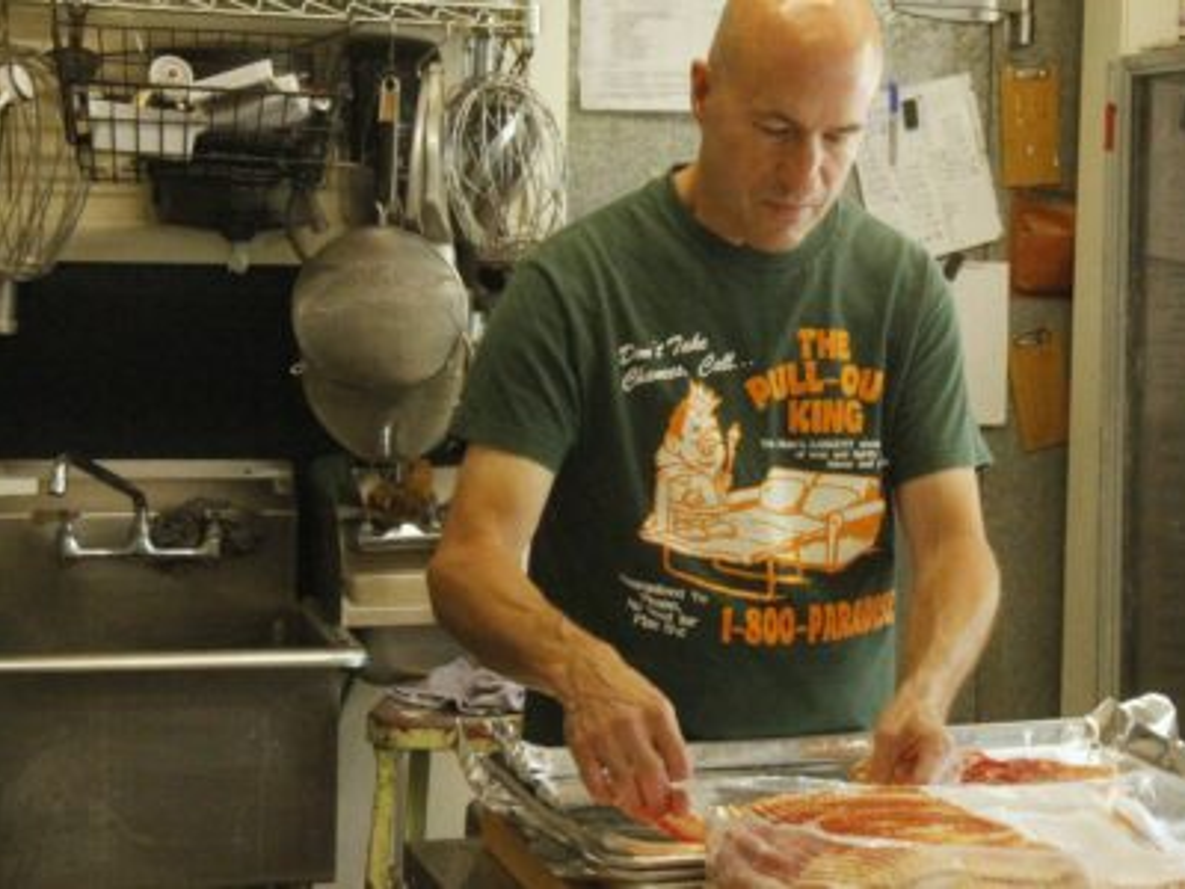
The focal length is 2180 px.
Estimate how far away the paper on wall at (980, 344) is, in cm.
391.6
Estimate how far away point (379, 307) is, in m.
3.082
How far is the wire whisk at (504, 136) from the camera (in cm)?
323.6
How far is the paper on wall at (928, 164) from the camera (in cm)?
386.7
